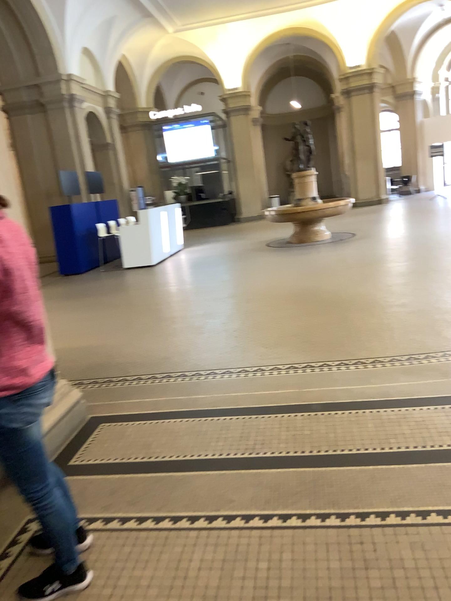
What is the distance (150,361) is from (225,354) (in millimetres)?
660

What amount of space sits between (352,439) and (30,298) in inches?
72.1

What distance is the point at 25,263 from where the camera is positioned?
5.27 feet

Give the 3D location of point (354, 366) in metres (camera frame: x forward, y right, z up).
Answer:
(3.67, 0.94, -0.49)

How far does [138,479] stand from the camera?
2.55 metres

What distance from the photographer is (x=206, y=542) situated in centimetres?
204

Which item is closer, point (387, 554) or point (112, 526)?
point (387, 554)

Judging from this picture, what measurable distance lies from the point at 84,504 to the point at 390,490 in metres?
1.42

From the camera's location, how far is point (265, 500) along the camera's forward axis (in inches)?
88.3

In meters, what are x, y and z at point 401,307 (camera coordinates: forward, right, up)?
(4.78, 1.67, -0.08)

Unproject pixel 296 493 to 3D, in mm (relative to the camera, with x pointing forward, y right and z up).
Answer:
(2250, 313, -874)

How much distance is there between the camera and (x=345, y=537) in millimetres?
1945

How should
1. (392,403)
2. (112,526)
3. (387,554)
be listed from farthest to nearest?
(392,403) → (112,526) → (387,554)

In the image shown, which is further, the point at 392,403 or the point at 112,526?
the point at 392,403

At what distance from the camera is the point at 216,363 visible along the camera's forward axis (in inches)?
162

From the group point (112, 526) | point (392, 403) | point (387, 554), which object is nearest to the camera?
point (387, 554)

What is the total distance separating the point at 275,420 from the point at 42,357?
1691mm

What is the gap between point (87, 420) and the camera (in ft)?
10.9

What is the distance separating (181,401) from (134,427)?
0.43m

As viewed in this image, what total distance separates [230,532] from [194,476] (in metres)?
0.48

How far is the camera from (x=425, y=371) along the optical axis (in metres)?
3.38

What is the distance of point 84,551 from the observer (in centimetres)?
209
